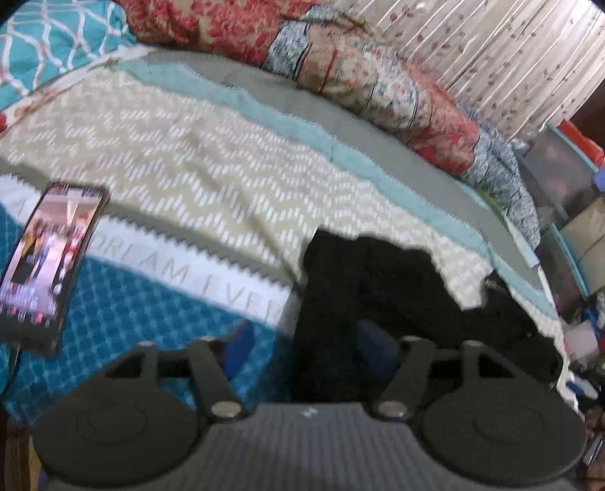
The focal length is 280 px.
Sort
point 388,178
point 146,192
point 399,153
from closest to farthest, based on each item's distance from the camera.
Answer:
point 146,192, point 388,178, point 399,153

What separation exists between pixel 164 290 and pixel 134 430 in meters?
0.156

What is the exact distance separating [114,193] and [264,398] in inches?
8.48

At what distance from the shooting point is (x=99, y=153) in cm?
21.8

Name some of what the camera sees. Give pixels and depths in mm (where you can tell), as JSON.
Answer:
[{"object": "bedspread", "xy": [159, 264], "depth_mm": 193}, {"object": "phone", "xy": [49, 261]}, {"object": "pants", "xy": [378, 287]}, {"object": "bed", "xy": [182, 162], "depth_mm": 255}]

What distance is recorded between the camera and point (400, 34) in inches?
35.81

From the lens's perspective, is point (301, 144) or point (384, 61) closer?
point (301, 144)

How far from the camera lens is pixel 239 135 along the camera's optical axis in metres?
0.345

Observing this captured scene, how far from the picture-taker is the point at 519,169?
1089mm

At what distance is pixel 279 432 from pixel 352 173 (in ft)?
1.430

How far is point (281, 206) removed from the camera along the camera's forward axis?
297 mm

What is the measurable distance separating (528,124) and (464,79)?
1.539ft

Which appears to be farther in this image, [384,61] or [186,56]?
[384,61]

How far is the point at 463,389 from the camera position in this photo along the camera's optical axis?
0.060 m

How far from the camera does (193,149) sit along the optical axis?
280mm

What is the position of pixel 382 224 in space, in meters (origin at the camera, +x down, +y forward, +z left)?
(-0.051, 0.401, -0.106)

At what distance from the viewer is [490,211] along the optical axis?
2.507ft

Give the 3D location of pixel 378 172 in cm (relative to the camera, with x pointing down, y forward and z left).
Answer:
(-16.3, 50.0, -12.9)
